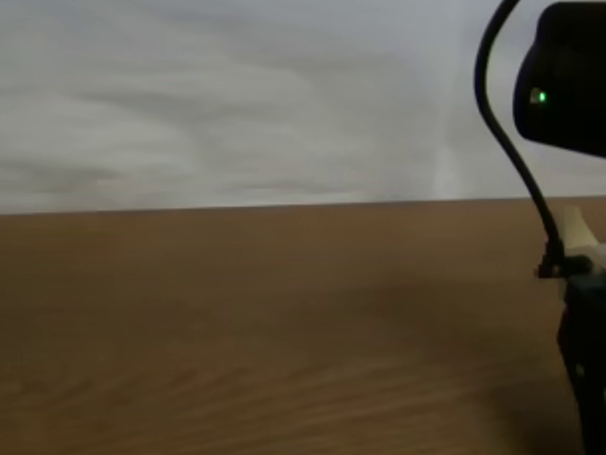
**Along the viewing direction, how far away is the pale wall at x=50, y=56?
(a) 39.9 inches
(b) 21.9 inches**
(b)

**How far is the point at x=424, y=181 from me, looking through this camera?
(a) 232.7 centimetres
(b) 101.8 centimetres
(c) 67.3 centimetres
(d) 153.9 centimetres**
(c)

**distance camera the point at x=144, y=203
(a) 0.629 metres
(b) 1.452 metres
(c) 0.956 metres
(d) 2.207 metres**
(a)

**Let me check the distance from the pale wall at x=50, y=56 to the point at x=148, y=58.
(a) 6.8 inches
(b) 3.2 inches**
(b)

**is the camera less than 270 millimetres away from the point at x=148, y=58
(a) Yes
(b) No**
(b)

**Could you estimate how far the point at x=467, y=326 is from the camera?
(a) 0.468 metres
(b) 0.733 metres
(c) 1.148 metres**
(a)

